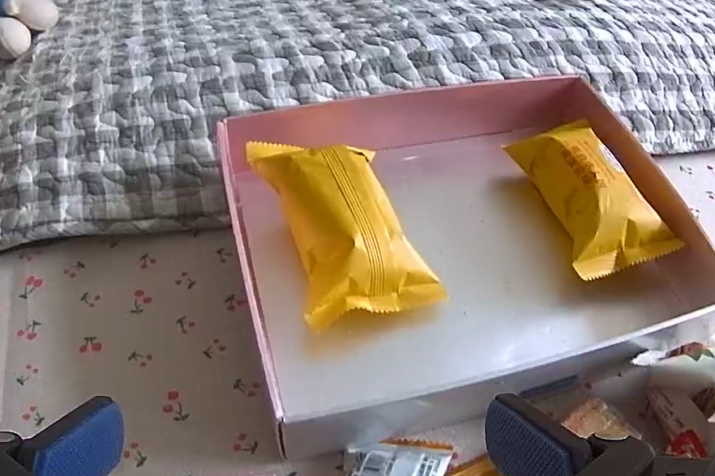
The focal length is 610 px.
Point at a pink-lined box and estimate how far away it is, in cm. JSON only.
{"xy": [518, 324], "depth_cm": 30.5}
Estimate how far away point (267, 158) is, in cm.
33.4
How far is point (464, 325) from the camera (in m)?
0.31
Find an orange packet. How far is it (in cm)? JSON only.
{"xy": [361, 261], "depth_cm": 29.4}
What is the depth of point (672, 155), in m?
0.44
